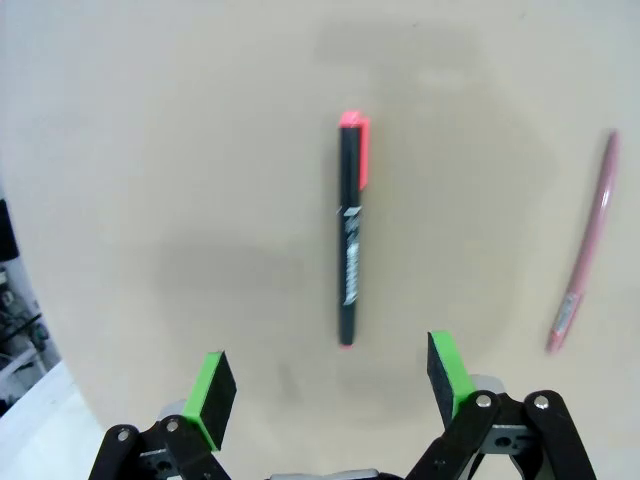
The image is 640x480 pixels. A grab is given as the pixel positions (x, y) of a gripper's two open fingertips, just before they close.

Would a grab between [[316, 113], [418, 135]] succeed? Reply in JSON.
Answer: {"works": false, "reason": "off_balance"}

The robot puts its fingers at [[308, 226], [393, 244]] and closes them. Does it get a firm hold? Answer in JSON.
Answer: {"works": true}

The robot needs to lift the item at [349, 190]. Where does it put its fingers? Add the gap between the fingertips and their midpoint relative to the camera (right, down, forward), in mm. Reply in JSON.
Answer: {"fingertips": [[321, 236], [380, 240]], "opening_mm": 32, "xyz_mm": [16, -4, 197]}

